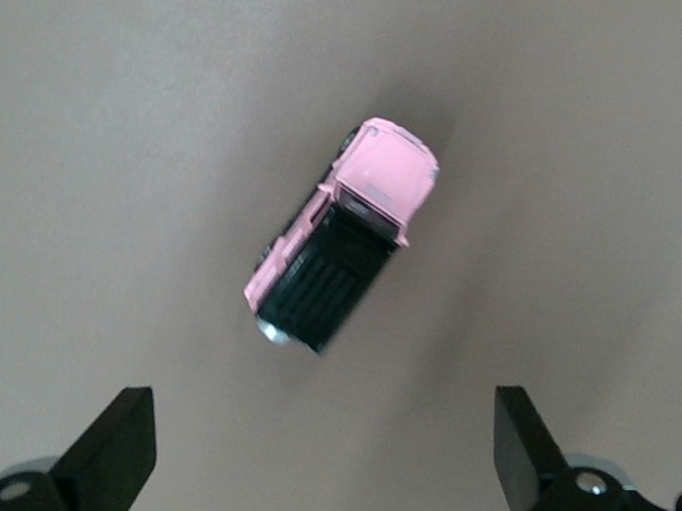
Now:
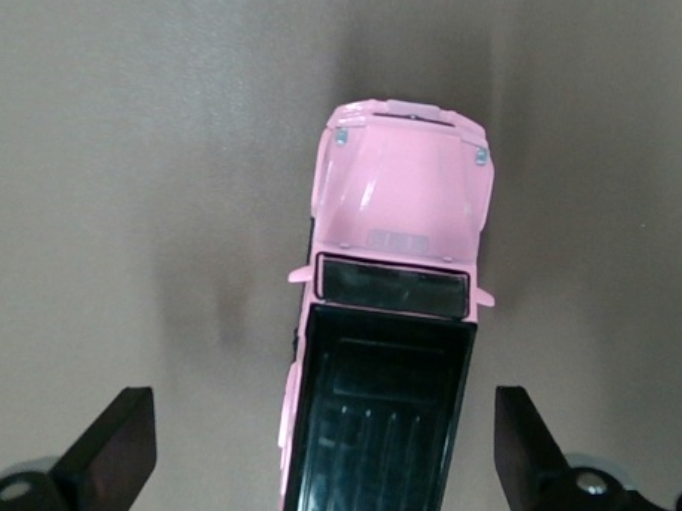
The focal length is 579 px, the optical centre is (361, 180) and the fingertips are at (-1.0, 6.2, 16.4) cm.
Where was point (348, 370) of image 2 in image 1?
[333, 238]
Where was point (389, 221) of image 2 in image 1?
[377, 183]
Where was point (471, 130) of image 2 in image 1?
[431, 160]
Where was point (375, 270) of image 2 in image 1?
[362, 202]
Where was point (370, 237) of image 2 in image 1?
[365, 186]
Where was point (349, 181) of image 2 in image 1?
[367, 155]
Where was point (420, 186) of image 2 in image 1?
[398, 174]
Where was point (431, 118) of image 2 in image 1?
[417, 145]
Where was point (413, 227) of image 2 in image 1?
[386, 191]
